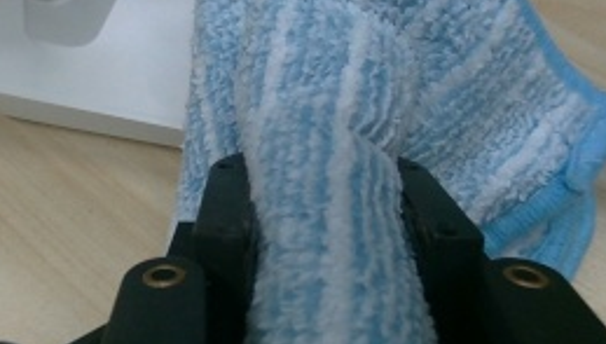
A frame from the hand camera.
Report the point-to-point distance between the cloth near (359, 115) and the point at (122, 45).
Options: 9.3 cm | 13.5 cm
9.3 cm
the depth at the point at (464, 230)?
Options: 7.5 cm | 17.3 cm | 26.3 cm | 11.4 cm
7.5 cm
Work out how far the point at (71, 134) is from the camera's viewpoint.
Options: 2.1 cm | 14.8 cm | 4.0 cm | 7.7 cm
14.8 cm
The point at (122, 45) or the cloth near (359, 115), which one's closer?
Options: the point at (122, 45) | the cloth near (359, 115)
the cloth near (359, 115)
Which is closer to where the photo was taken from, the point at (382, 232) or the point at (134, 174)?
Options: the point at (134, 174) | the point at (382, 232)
the point at (382, 232)
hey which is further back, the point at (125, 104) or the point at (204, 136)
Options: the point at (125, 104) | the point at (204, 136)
the point at (125, 104)
